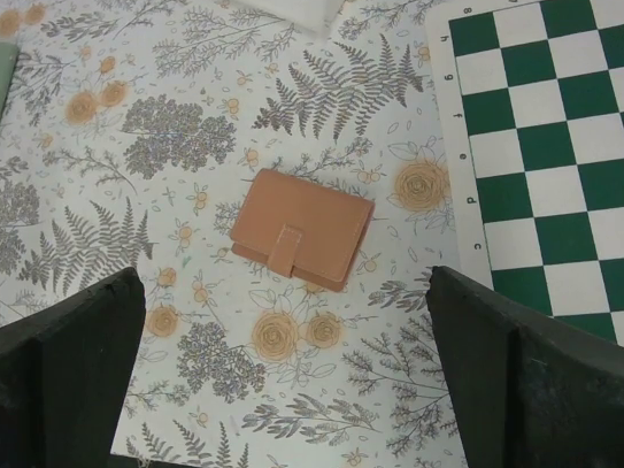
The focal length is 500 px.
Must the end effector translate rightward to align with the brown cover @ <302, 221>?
Yes
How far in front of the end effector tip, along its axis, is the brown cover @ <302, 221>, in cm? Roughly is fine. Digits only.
18
